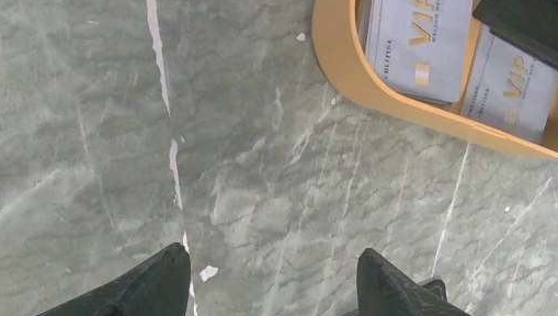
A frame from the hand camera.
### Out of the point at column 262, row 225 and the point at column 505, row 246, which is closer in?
the point at column 262, row 225

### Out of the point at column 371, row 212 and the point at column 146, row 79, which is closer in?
the point at column 146, row 79

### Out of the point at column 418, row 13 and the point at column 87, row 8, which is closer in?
the point at column 87, row 8

